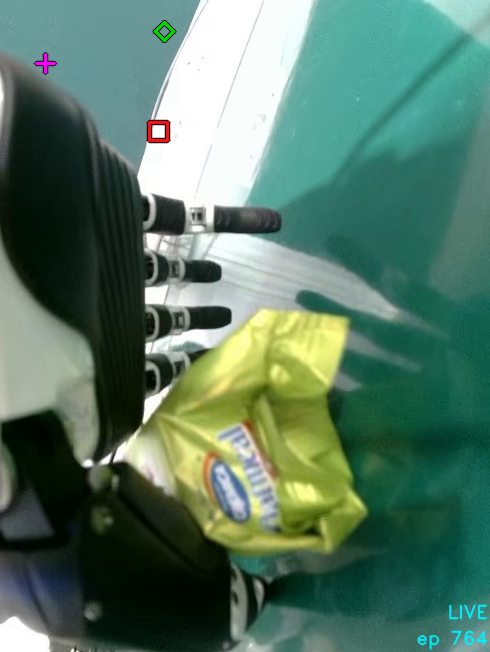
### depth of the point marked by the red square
Estimated at 57.5 cm.

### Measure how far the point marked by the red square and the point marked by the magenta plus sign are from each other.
Looks like 23.8 cm.

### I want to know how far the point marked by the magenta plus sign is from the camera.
I'd say 51.8 cm.

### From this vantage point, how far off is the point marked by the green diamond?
Roughly 55.8 cm from the viewpoint.

